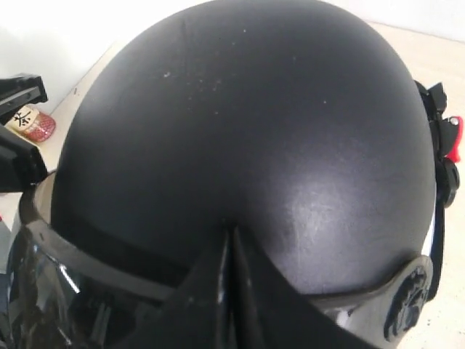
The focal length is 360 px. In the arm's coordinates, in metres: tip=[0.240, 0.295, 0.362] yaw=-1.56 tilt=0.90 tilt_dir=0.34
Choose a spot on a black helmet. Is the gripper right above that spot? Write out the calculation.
Black helmet: pixel (249, 188)
Going straight down, the gripper lands at: (346, 324)
Error right in the image ≈ 0.009 m (measured parallel to the ground, though from here the point appears left of the landing spot)
Error up in the image ≈ 0.020 m
Image right, in the arm's axes = (cos(yaw), sin(yaw)) = (cos(-1.56), sin(-1.56)) = (0.011, -1.000)
Image up, in the arm's axes = (-sin(yaw), cos(yaw)) = (1.000, 0.011)
Move = error right × image right + error up × image up = 0.009 × (0.011, -1.000) + 0.020 × (1.000, 0.011) = (0.020, -0.009) m
Goal = tip + move = (0.240, 0.295) + (0.020, -0.009) = (0.260, 0.286) m
Length of the move = √(0.020² + (-0.009)²) = 0.022 m
Lined up (within 0.02 m)? 0.022 ≥ 0.02, so no
